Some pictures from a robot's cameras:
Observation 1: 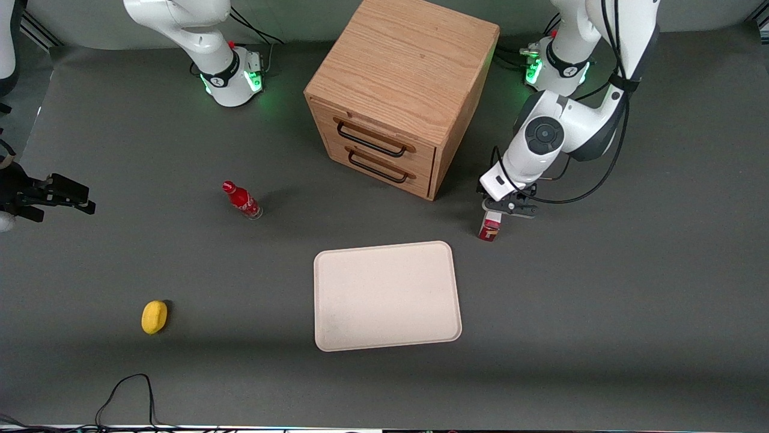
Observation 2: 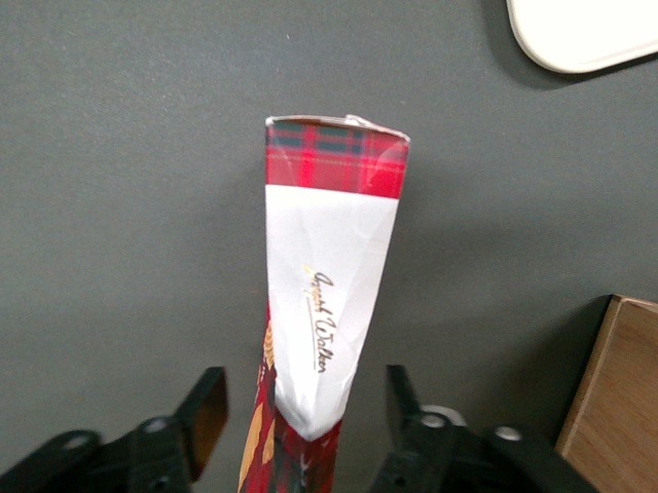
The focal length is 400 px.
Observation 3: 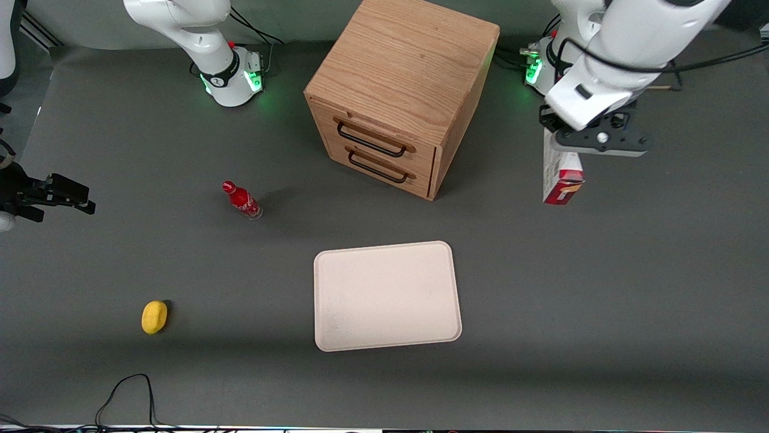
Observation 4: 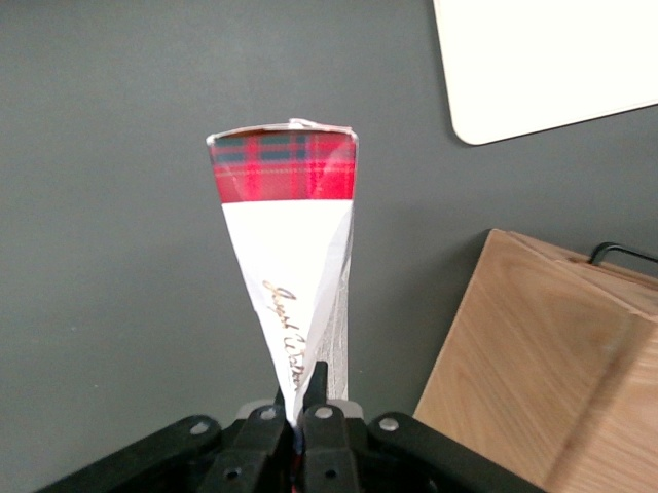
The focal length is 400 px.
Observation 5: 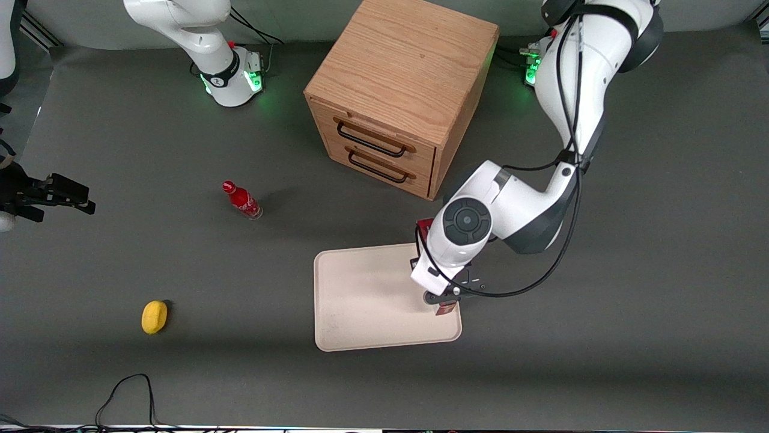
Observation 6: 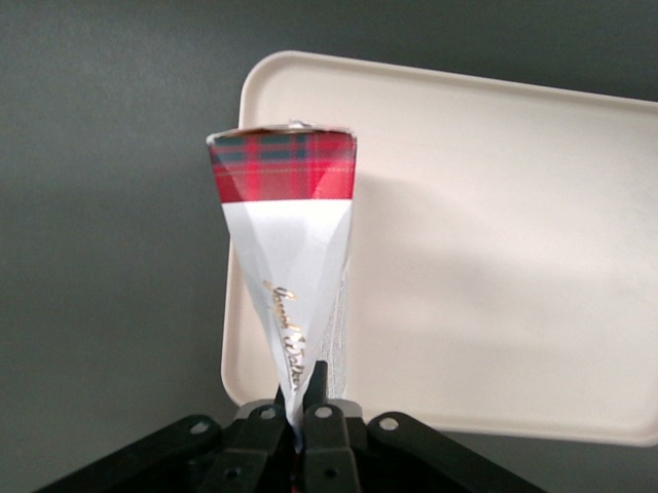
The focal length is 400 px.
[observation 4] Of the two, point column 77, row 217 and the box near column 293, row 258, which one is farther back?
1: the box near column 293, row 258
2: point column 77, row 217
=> 2
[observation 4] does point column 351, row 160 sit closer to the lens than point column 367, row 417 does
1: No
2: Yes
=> 2
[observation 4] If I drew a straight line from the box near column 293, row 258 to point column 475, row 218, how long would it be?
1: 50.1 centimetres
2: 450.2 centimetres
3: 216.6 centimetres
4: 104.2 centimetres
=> 1
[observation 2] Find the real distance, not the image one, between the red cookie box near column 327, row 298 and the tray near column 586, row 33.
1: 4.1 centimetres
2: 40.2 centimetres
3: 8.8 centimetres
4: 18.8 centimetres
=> 4
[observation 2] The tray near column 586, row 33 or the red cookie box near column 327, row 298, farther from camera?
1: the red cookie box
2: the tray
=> 2
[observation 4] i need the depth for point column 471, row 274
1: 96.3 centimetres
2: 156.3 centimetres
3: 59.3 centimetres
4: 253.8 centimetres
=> 3
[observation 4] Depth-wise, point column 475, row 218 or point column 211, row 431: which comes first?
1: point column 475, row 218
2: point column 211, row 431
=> 2
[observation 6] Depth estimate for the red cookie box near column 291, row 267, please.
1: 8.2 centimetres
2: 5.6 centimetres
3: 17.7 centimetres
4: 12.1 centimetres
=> 4
